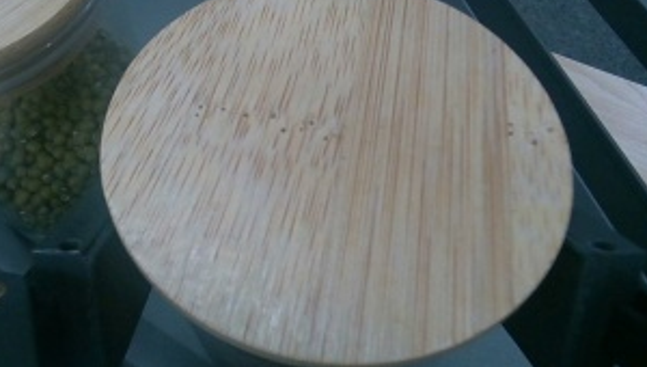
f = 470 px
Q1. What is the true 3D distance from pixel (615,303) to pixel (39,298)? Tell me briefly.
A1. Somewhere around 3.3 inches.

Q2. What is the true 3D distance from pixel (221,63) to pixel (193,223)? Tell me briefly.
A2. Somewhere around 0.9 inches.

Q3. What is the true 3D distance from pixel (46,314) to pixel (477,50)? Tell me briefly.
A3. Somewhere around 2.9 inches.

